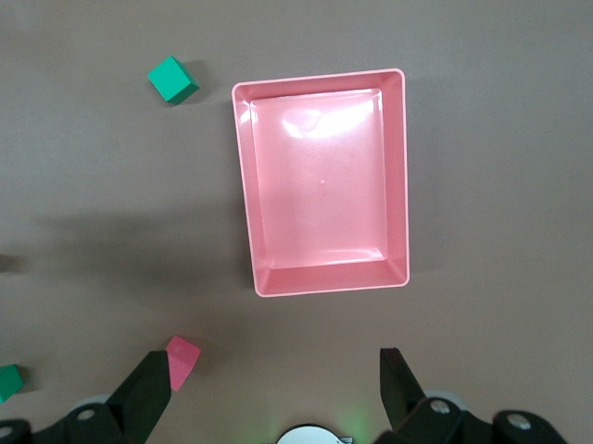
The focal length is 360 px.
Looking at this photo directly, which side of the picture is the pink cube at <183, 353> on, left or right?
Left

In image coordinates where y increases downward, which object has the smaller y value: the green cube at <171, 79> or the pink cube at <183, 353>?
The green cube

Were the photo printed and hung upside down on a wall, which of the green cube at <171, 79> or the pink cube at <183, 353> would be seen nearer the floor?
The green cube

